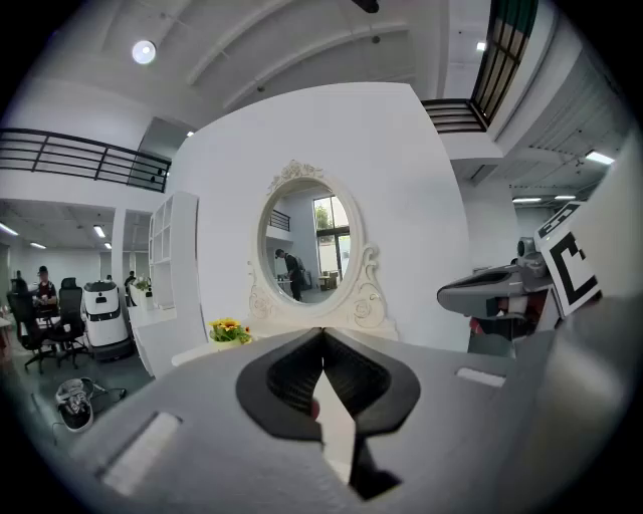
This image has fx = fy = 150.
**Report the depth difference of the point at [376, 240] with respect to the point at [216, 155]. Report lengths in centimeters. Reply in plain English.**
Estimated -57.1 centimeters.

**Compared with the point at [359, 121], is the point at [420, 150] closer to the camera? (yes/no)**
Yes.

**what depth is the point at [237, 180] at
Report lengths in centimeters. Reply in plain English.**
About 93.7 centimeters from the camera.

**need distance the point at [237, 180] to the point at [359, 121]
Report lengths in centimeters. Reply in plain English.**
Looks like 86.4 centimeters.

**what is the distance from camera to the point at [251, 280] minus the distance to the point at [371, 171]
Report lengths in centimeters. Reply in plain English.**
Close to 17.4 centimeters.

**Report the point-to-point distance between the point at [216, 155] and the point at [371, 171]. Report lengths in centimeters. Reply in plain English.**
About 148.2 centimeters apart.

